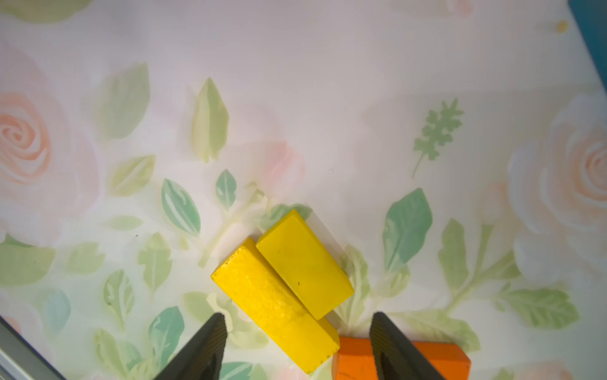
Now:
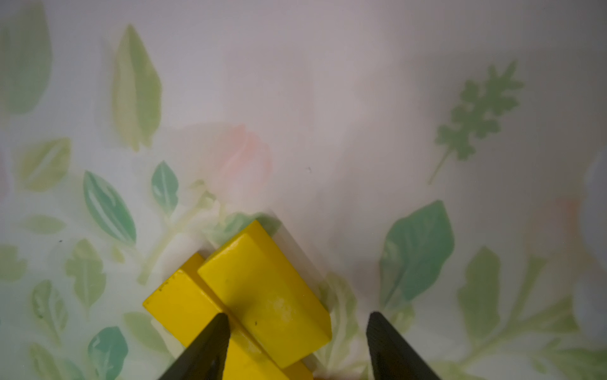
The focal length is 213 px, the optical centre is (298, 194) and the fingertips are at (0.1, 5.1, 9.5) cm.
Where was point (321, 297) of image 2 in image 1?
[342, 265]
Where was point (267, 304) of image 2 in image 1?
[307, 267]
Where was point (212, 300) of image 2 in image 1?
[266, 268]
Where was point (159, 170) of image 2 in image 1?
[223, 176]
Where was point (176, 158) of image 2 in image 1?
[235, 167]
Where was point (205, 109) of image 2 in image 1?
[259, 132]
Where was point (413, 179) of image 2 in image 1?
[401, 174]
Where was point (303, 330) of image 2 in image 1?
[333, 287]
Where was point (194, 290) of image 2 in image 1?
[252, 261]
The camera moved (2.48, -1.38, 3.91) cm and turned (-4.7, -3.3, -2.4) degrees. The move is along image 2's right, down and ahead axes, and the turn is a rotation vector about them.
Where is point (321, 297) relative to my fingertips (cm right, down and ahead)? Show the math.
Same point in image 1: (342, 265)
Lens distortion: small
With the camera's turn undone = (342, 265) rotated by (4.7, 3.3, 2.4) degrees = (351, 249)
Disparity in y = 249 - 297 = -48 px
Pixels from centre = 249 - 194 = 55 px
Depth = (focal length · move down - pixels from centre · move ahead) / disparity = (213 · (-1.38) - 55 · 3.91) / (-48) = (-293.94 - 215.05) / (-48) = -508.99 / (-48) = 10.6 cm
Right of the camera ≈ 1.1 cm
Down from the camera ≈ 4.7 cm
Offset = (right, down, depth) - fingertips = (1.1, 4.7, 10.6) - (0.1, 5.1, 9.5) = (1.0, -0.4, 1.1) cm
Is that point where the fingertips would close? maybe
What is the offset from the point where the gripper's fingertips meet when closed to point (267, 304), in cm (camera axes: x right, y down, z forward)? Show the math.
Same point in image 1: (307, 267)
Lens distortion: small
With the camera's turn undone = (307, 267) rotated by (4.7, 3.3, 2.4) degrees = (316, 249)
Disparity in y = 249 - 304 = -55 px
Pixels from centre = 249 - 194 = 55 px
Depth = (focal length · move down - pixels from centre · move ahead) / disparity = (213 · (-1.38) - 55 · 3.91) / (-55) = (-293.94 - 215.05) / (-55) = -508.99 / (-55) = 9.3 cm
Right of the camera ≈ -1.4 cm
Down from the camera ≈ 4.4 cm
Offset = (right, down, depth) - fingertips = (-1.4, 4.4, 9.3) - (0.1, 5.1, 9.5) = (-1.5, -0.7, -0.2) cm
Is that point where the fingertips would close? yes
